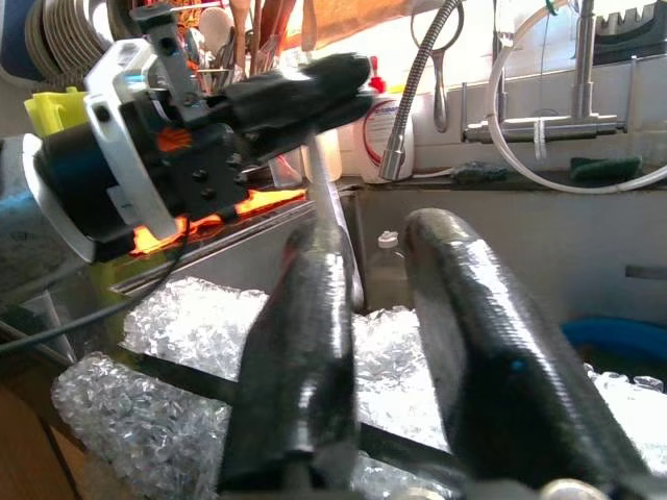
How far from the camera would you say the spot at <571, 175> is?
50.4 centimeters
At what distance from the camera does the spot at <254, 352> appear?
6.1 centimeters
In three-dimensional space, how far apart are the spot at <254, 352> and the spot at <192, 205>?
12.5 centimeters
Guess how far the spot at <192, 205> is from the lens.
17.2 centimeters
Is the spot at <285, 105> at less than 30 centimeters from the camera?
yes
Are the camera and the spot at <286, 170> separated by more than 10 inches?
yes
